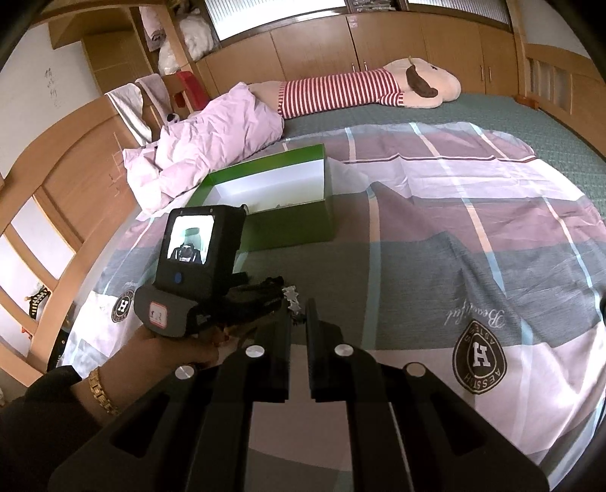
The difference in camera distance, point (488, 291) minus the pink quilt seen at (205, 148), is -40.4 cm.
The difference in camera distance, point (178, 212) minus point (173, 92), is -59.1 cm.
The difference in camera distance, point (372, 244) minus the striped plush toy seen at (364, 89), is -46.2 cm.
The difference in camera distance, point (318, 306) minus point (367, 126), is -32.4 cm.
